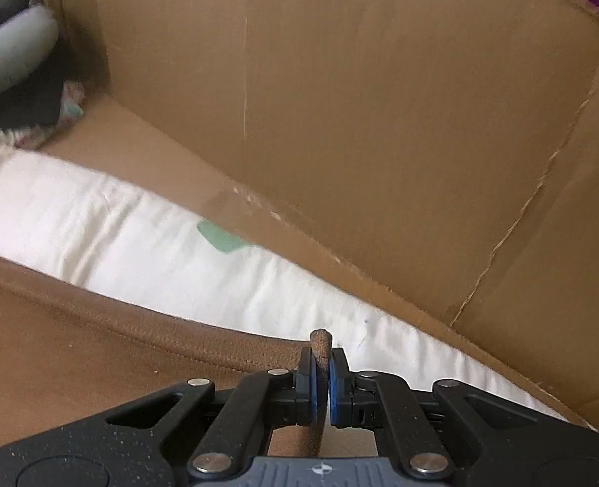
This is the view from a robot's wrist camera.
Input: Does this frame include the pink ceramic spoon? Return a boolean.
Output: False
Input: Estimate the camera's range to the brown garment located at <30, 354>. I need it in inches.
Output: 6.8
